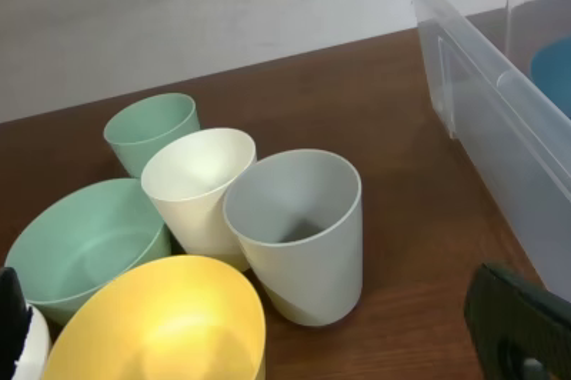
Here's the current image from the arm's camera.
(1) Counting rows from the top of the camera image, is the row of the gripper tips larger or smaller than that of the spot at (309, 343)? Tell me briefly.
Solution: The row number is smaller for the gripper tips.
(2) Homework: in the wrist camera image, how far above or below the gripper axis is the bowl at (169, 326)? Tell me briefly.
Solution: 0.169 m down in the tool frame.
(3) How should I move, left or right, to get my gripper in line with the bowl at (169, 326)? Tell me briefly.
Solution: Left, I think.
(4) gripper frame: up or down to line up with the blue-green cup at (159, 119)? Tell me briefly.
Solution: Go down.
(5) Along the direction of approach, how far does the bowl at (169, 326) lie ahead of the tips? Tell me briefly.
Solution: About 0.135 m along the axis.
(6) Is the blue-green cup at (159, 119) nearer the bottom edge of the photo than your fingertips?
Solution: No.
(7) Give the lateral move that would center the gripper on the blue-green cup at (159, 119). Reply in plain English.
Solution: 0.082 m to the left to line up with the blue-green cup at (159, 119).
